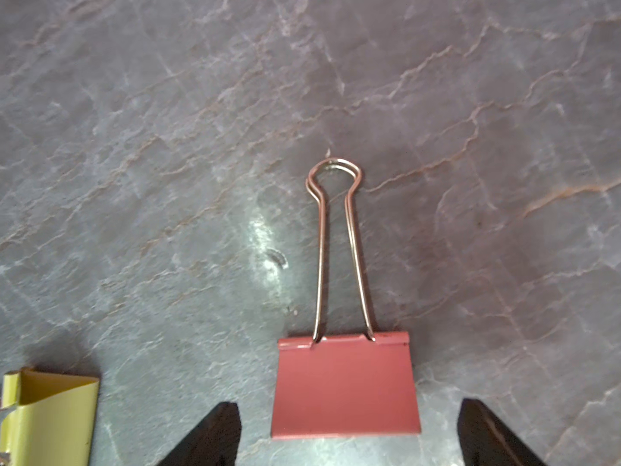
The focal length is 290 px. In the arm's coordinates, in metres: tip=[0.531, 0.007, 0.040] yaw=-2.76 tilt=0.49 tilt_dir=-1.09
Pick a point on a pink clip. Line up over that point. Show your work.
Pink clip: pixel (343, 385)
Going straight down, the gripper lands at: (346, 418)
Error right in the image: about -0.001 m
Error up in the image: about 0.008 m
Image right, in the arm's axes = (cos(yaw), sin(yaw)) = (cos(-2.76), sin(-2.76)) = (-0.928, -0.372)
Image up, in the arm's axes = (-sin(yaw), cos(yaw)) = (0.372, -0.928)
Move = error right * image right + error up * image up = -0.001 * (-0.928, -0.372) + 0.008 * (0.372, -0.928) = (0.004, -0.007) m
Goal = tip + move = (0.531, 0.007) + (0.004, -0.007) = (0.535, 0.000) m
Distance to move = sqrt(0.004^2 + (-0.007)^2) = 0.008 m
Lined up before moving (within 0.02 m)? 0.008 < 0.02, so yes
